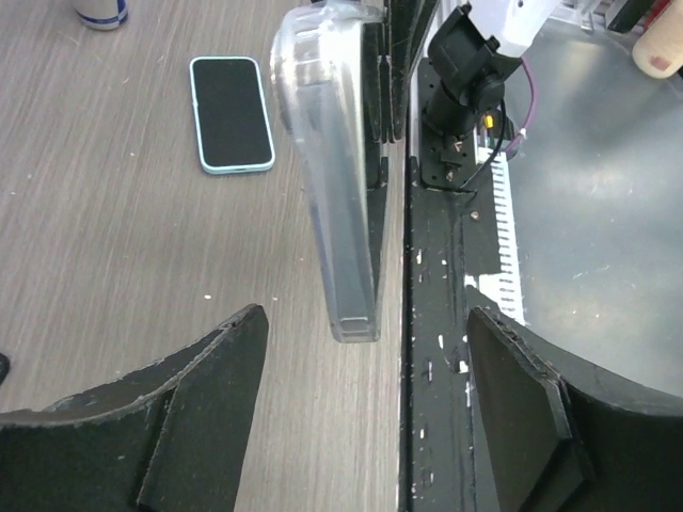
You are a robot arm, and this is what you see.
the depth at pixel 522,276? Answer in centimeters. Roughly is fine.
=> Close to 51 centimeters.
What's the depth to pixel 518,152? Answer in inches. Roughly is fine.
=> Close to 23 inches.
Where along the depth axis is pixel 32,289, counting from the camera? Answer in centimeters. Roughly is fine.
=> The camera is 43 centimeters from pixel 32,289.
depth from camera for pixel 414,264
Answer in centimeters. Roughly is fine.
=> Maybe 50 centimeters.
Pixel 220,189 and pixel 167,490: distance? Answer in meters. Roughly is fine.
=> About 0.44 meters apart.
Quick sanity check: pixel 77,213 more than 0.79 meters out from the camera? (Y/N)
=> N
